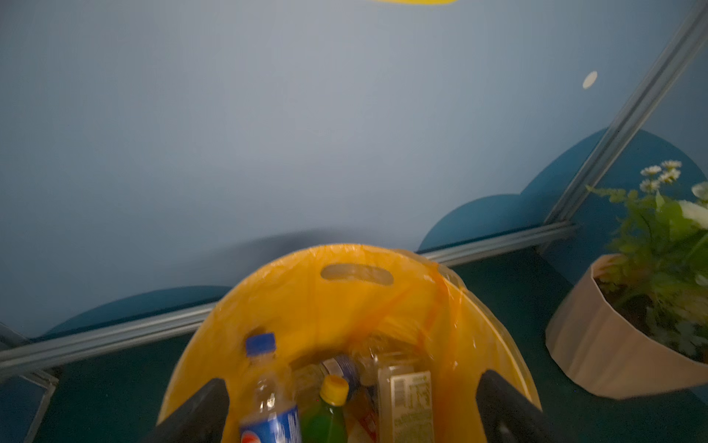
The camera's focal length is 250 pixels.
what's the real distance the blue-capped bottle at (x=268, y=387) to the spot at pixel (x=617, y=175)
No need to be exact. Reply in plain English. -> The distance of the blue-capped bottle at (x=268, y=387) from the spot at pixel (x=617, y=175) is about 32 inches.
Please estimate how far the spot at pixel (x=449, y=158) lies from the spot at pixel (x=376, y=312). No need to be exact. Reply in plain English. -> The spot at pixel (x=449, y=158) and the spot at pixel (x=376, y=312) sit about 11 inches from each other.
The spot at pixel (x=376, y=312) — depth? No need to be exact. Reply in plain English. -> Relative to the camera, the spot at pixel (x=376, y=312) sits at a depth of 12 inches.
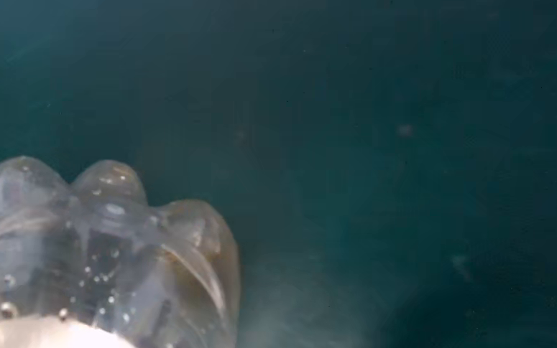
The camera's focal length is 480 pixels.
what's the real distance the spot at pixel (x=67, y=169) to the spot at pixel (x=238, y=52)
No need to be exact. Reply in plain English. -> The distance of the spot at pixel (x=67, y=169) from the spot at pixel (x=238, y=52) is about 2 inches.
Please estimate how far the spot at pixel (x=328, y=194) lies from the spot at pixel (x=215, y=125). No need to be exact. Reply in plain English. -> The spot at pixel (x=328, y=194) and the spot at pixel (x=215, y=125) sit about 1 inch from each other.
The spot at pixel (x=215, y=125) — depth? No need to be exact. Reply in plain English. -> Relative to the camera, the spot at pixel (x=215, y=125) sits at a depth of 5 inches.
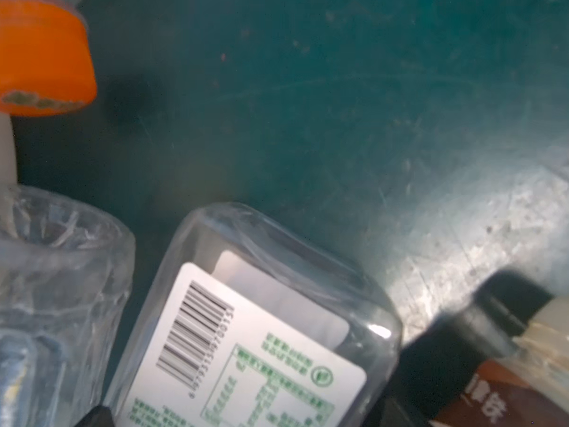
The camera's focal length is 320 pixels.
what's the real distance the spot at pixel (x=121, y=147) to the spot at pixel (x=545, y=211)
No need to be exact. Reply in plain English. -> The distance of the spot at pixel (x=121, y=147) from the spot at pixel (x=545, y=211) is about 6 inches.
Please estimate how far the spot at pixel (x=139, y=165) lies from the spot at pixel (x=274, y=332). No need to be exact. Reply in plain English. -> The spot at pixel (x=139, y=165) and the spot at pixel (x=274, y=332) sit about 3 inches from each other.
The spot at pixel (x=274, y=332) — depth? No need to be exact. Reply in plain English. -> Relative to the camera, the spot at pixel (x=274, y=332) sits at a depth of 3 inches.
